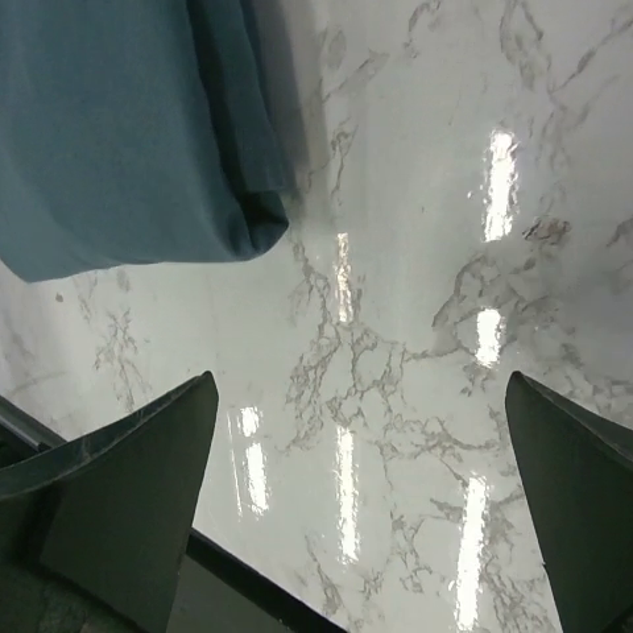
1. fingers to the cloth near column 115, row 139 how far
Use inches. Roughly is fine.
Around 5 inches to the cloth near column 115, row 139.
